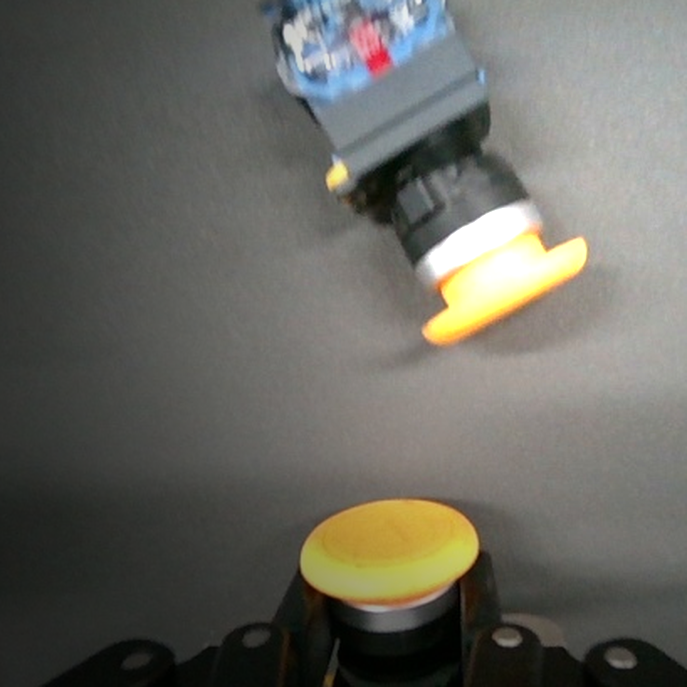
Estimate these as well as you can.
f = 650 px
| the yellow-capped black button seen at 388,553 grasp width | 40 mm |
